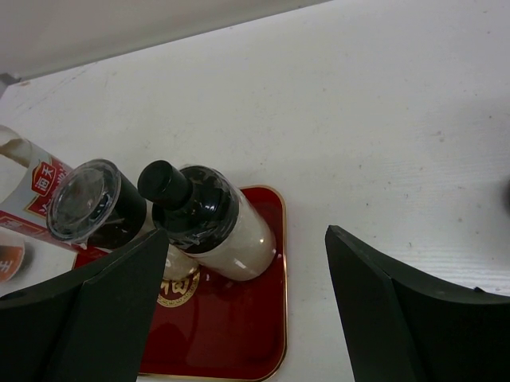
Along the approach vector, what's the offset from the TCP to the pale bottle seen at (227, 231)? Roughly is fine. 33 mm
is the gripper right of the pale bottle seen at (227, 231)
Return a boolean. true
